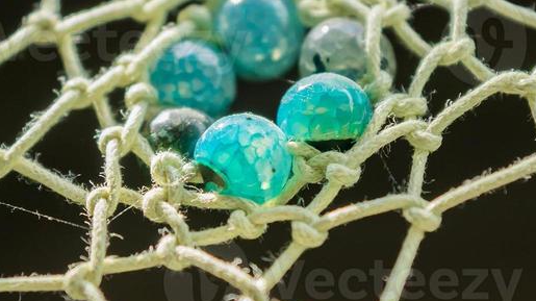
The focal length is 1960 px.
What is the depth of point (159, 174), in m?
0.16
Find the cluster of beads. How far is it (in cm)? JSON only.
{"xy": [261, 57], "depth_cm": 17.5}
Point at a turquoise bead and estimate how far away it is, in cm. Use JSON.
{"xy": [324, 109], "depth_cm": 16.3}
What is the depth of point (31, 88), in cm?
21.3
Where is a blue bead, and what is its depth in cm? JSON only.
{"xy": [244, 156], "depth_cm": 15.9}
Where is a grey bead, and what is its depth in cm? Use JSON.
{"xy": [343, 51], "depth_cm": 17.1}
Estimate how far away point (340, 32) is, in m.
0.17
